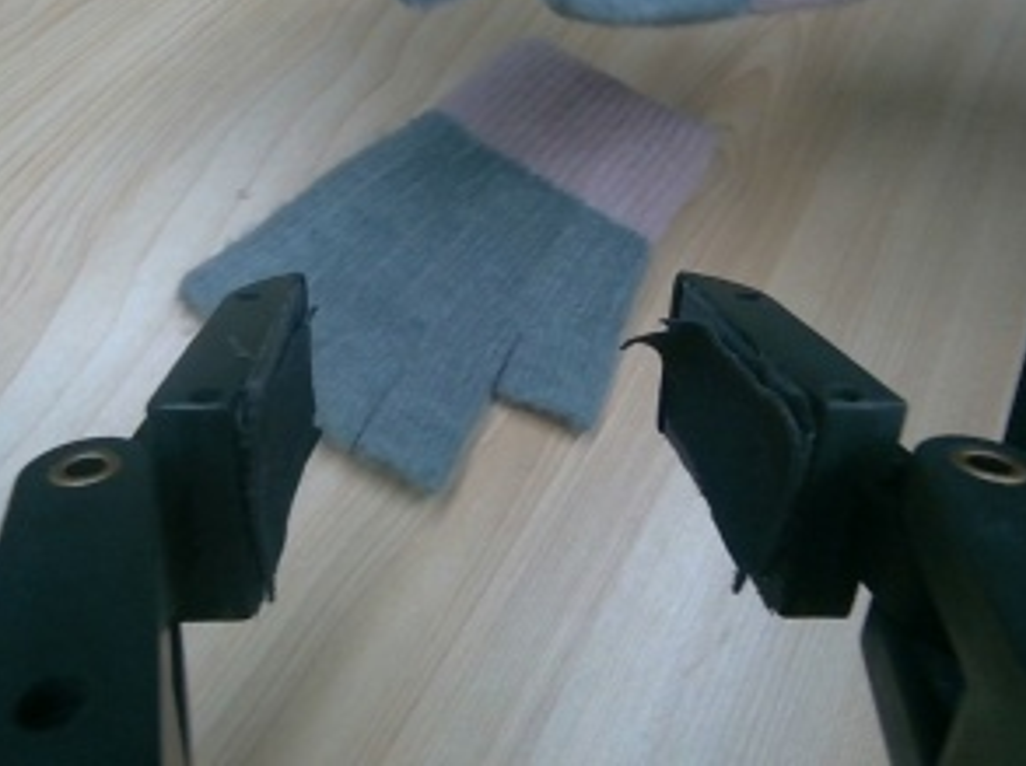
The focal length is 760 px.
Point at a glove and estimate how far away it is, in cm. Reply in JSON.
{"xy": [467, 243], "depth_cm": 22.4}
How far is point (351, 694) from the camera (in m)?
0.173
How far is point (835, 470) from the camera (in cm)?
7.6
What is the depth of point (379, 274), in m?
0.216
